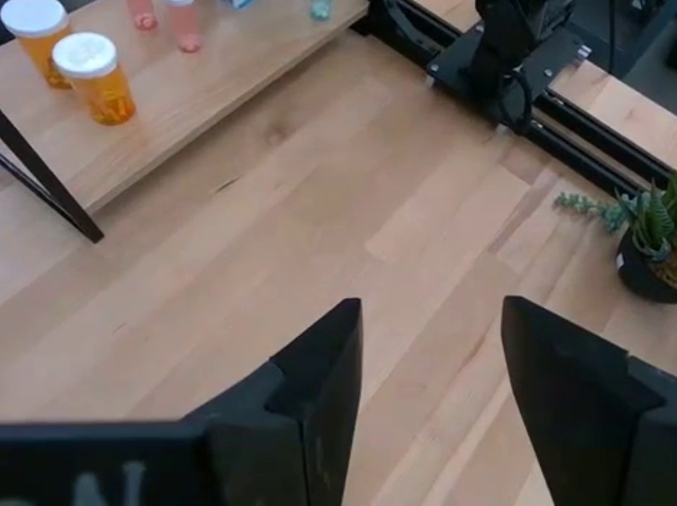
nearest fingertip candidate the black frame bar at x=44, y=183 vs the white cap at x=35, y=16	black frame bar
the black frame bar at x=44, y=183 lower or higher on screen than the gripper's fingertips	higher
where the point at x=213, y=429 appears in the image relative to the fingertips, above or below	below
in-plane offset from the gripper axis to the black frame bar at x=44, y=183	262 mm left; 22 mm down
